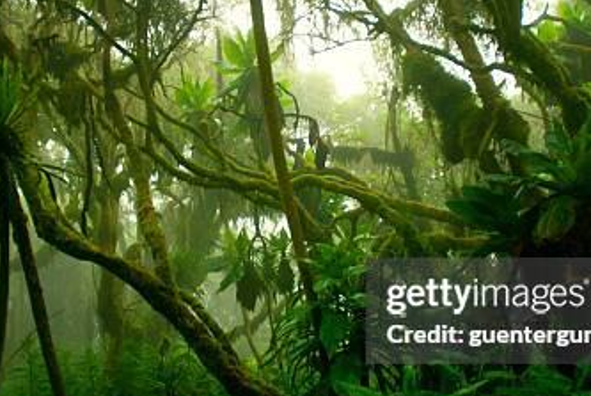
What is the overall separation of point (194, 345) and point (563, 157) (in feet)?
6.17

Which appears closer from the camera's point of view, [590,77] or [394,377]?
[394,377]

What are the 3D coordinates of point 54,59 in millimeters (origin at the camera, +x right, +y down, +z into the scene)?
(-1640, -941, 4622)

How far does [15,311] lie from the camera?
702 inches

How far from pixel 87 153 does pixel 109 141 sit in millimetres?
4947

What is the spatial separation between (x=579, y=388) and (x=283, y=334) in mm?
1404

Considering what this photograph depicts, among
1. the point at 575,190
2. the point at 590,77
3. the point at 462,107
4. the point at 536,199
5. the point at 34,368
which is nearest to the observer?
the point at 575,190

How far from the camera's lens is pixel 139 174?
412 centimetres

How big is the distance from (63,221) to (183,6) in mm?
4943

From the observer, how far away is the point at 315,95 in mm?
22599

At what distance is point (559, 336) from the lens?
2.71 metres

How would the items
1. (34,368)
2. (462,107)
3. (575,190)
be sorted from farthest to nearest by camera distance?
(462,107) > (34,368) > (575,190)

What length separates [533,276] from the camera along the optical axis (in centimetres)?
286

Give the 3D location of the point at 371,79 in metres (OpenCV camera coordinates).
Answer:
(1.14, -1.79, 10.41)

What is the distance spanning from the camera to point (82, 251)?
3.45 m

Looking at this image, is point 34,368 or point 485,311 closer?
point 485,311

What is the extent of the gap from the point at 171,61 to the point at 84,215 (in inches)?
203

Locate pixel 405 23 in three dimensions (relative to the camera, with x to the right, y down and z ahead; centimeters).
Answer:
(119, -189, 753)

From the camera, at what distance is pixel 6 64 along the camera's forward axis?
277cm

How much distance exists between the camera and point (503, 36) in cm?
449

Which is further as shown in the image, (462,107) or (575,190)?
(462,107)

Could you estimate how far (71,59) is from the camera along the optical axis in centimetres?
502

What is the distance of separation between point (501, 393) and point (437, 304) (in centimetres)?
75
